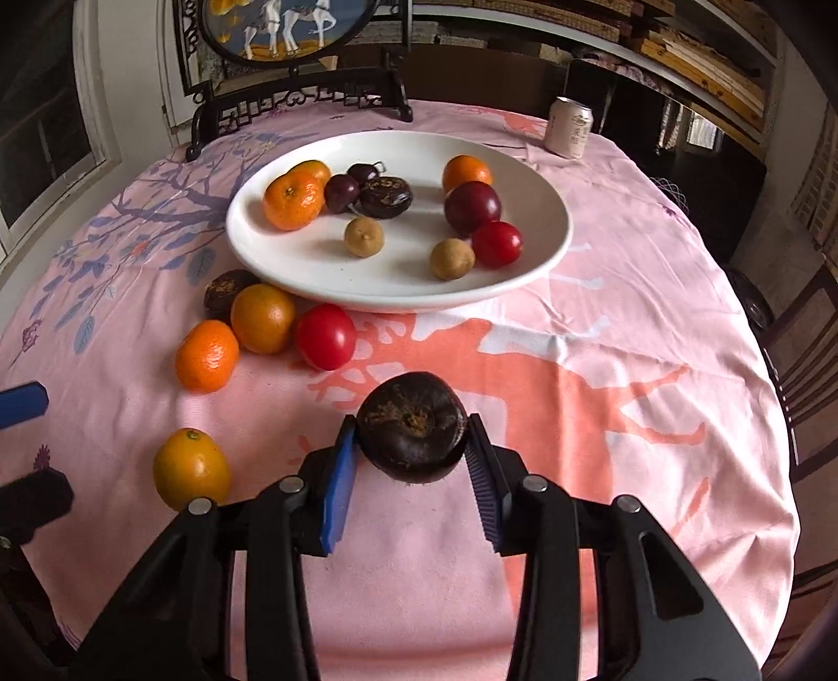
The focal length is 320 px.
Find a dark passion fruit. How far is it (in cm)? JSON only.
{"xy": [411, 421], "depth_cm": 10.7}
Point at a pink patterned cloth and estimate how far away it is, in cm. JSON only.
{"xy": [621, 370], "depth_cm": 16.1}
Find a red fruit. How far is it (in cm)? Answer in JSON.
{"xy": [472, 204], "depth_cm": 19.6}
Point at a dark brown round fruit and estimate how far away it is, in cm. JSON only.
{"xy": [385, 197], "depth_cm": 21.5}
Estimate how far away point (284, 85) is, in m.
0.384
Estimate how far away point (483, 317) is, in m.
0.181
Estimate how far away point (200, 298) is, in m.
0.185
